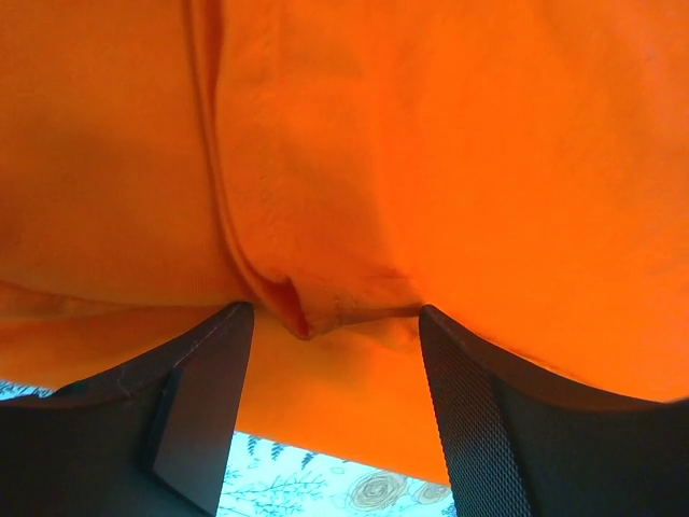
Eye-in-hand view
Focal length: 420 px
Q: How much approach distance remains between the fingertips and the cloth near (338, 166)?
A: 0.029 m
Q: how much left or right till im lined up with the cloth
A: right by 0.002 m
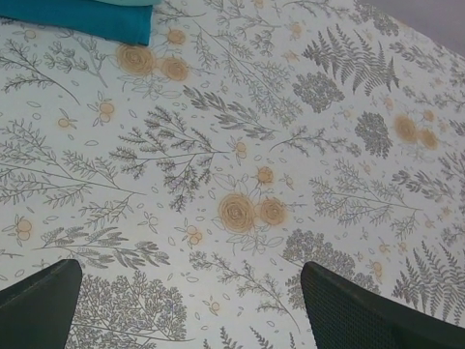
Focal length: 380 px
Q: How much approach distance remains between the fingertips and the cloth near (125, 24)?
A: 0.285 m
Q: how much left or right till im lined up with the cloth near (125, 24)
A: left by 0.062 m
